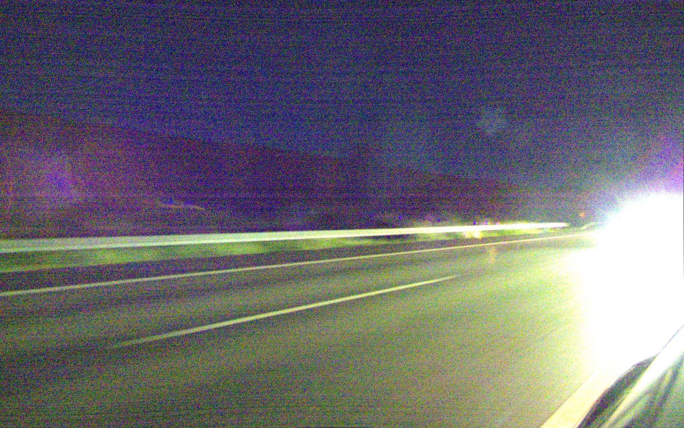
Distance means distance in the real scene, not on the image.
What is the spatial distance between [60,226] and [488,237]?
21171 millimetres

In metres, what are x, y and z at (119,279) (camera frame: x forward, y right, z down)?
(7.53, -4.64, 1.42)

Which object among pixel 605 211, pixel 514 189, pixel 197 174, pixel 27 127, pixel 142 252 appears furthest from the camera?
pixel 605 211

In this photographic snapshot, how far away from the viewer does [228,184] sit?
59.3 ft

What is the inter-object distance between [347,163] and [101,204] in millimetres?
12183

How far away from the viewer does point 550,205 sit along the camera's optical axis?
46.2m

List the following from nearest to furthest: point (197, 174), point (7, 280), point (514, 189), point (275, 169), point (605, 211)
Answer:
point (7, 280) → point (197, 174) → point (275, 169) → point (514, 189) → point (605, 211)

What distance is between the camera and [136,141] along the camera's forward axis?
15.3 meters

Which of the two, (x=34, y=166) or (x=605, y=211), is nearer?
(x=34, y=166)

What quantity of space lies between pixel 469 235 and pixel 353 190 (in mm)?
8201

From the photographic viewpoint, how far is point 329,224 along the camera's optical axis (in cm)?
2133

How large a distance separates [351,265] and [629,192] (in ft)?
287

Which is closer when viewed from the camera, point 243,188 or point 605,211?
point 243,188

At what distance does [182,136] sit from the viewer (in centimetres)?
1660

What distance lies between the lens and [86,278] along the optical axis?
24.9 ft

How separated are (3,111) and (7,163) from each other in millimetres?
1791

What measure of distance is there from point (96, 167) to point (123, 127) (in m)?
1.96

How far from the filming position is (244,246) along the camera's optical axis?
13083mm

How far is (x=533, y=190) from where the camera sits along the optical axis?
4292 cm

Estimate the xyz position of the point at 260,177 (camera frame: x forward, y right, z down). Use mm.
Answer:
(19220, -4158, -1684)

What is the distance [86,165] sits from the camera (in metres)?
14.2

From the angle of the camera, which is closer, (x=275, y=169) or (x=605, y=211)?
(x=275, y=169)

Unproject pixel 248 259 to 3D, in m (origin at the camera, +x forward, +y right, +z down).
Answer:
(10.87, -2.73, 1.45)
